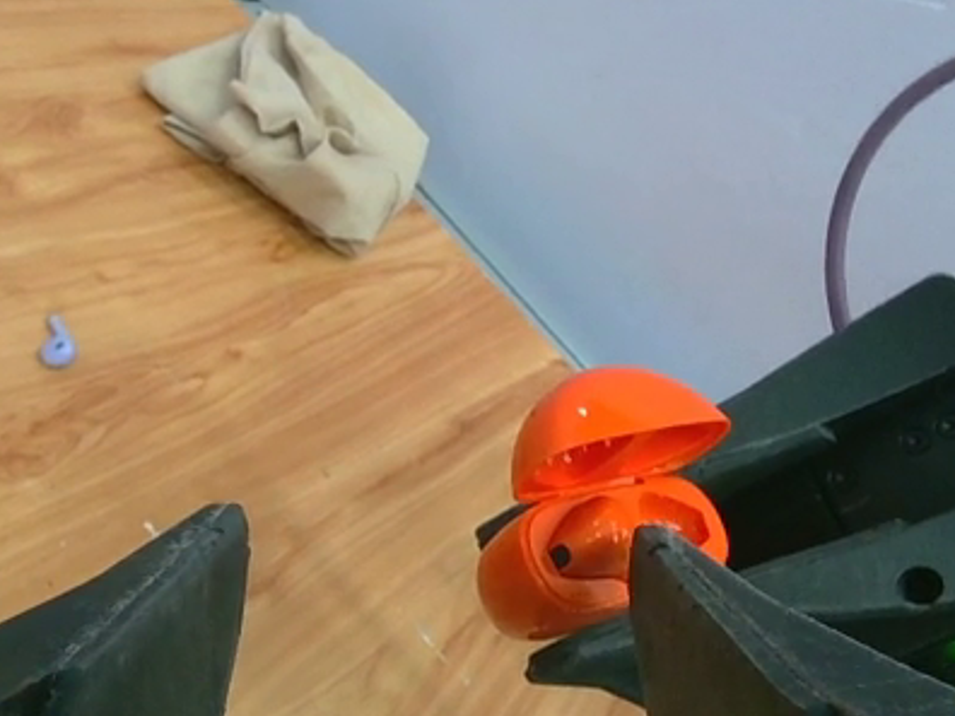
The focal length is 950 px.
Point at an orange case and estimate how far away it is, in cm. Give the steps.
Pixel: (601, 447)
Edge pixels: (601, 617), (606, 369)
Apparent span = sqrt((606 - 601)^2 + (617 - 369)^2) = 248 px
Actual span ≈ 4.2 cm
Distance = focal length * actual span / apparent span = 950 * 4.2 / 248 = 16.1 cm
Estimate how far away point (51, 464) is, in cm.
43.6
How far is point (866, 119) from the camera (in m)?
0.642
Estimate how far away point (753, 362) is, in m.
0.747
